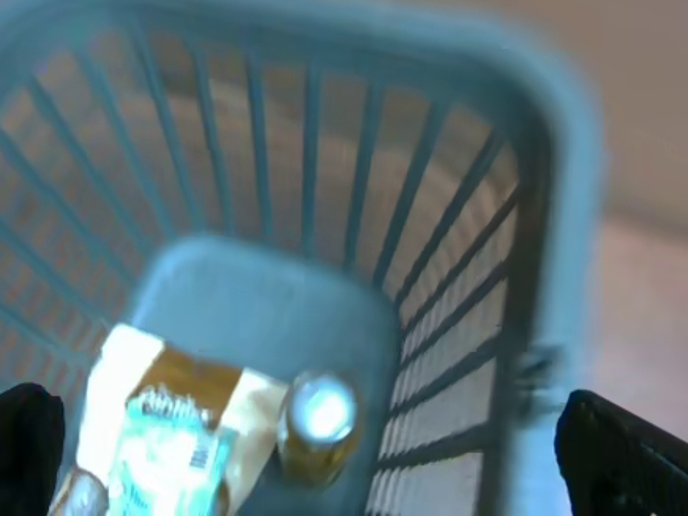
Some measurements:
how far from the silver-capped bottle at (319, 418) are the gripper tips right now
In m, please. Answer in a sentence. Measured at the fingertips, my distance to the silver-capped bottle at (319, 418) is 0.155 metres.
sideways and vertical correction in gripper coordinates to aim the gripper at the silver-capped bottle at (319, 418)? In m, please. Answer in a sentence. Aligning the claw with the silver-capped bottle at (319, 418) in the gripper's own frame takes 0.009 metres right and 0.112 metres down.
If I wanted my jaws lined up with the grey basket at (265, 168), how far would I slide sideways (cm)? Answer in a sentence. Measured left/right from the fingertips, the grey basket at (265, 168) sits 2.5 centimetres left.
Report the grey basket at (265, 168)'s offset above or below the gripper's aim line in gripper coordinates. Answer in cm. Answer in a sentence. In gripper coordinates, the vertical correction needed to align with the grey basket at (265, 168) is 4.6 centimetres down.
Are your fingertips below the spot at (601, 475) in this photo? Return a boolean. False.
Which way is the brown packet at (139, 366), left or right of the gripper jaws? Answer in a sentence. To line up with the brown packet at (139, 366), the gripper must shift left.
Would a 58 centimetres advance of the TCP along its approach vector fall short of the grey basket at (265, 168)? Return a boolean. false
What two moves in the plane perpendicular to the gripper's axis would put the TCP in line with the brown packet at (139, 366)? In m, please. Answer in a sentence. The sideways and vertical offset from the gripper's axis to the brown packet at (139, 366) is 0.125 metres left and 0.194 metres down.
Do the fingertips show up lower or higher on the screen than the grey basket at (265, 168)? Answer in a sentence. The fingertips are lower in the image.
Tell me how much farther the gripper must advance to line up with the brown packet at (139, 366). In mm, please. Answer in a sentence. Along the tool axis, the brown packet at (139, 366) sits beyond the tool tip by 238 millimetres.
